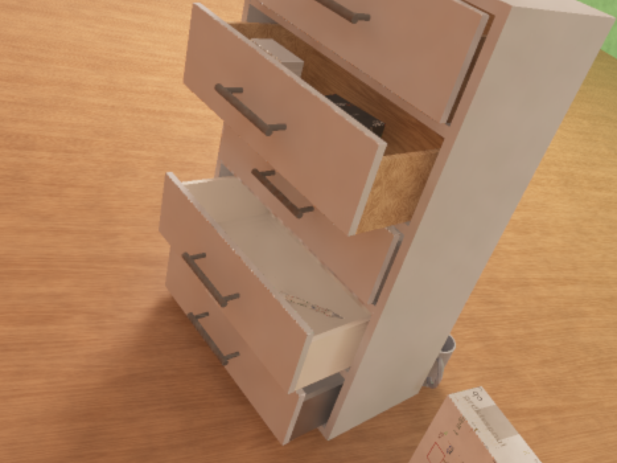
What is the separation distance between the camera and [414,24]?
65.9cm

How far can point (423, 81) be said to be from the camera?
662mm

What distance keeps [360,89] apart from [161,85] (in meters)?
1.160

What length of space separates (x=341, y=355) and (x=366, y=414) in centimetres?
20.0

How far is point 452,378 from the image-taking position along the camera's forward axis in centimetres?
114.6

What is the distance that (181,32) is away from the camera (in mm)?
2388

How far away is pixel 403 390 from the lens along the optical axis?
3.399ft

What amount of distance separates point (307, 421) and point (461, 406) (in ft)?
0.833

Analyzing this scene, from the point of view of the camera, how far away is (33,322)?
1.019 meters

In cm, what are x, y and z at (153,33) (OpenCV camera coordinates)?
(-58.1, -74.3, 229.7)

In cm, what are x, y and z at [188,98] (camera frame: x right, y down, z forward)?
(-37.7, -41.7, 190.3)

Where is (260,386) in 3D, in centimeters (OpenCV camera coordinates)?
(-7.5, 24.6, 92.9)

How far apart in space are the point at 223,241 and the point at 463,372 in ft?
1.932

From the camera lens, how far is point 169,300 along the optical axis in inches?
44.83

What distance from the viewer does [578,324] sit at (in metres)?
1.405

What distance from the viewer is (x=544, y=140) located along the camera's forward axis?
790 millimetres
